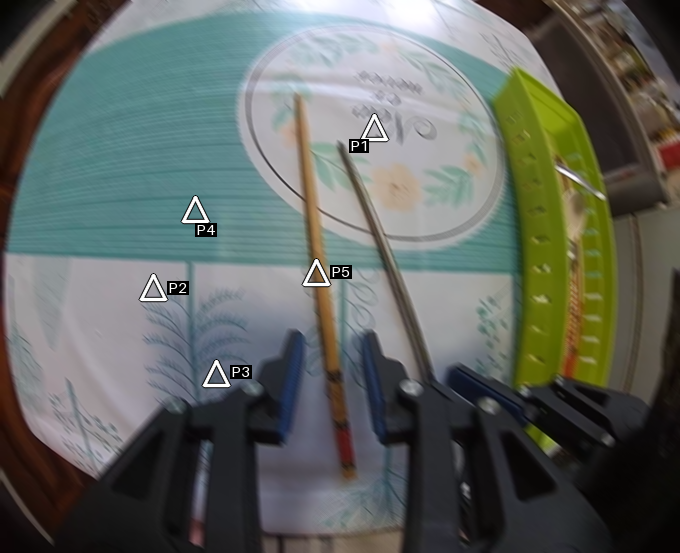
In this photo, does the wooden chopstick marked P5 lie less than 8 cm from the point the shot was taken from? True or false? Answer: false
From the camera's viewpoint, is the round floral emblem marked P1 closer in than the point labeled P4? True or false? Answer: false
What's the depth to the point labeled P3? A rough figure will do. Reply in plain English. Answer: The point labeled P3 appears at a camera distance of 12 cm.
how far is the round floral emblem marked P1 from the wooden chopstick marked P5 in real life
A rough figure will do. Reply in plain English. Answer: The actual distance between the wooden chopstick marked P5 and the round floral emblem marked P1 is close to 10 cm.
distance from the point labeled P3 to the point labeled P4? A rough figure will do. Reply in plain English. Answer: Straight-line distance, the point labeled P3 to the point labeled P4: 9 cm.
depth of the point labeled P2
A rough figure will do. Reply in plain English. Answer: From the viewpoint of this photo, the point labeled P2 is 12 cm away.
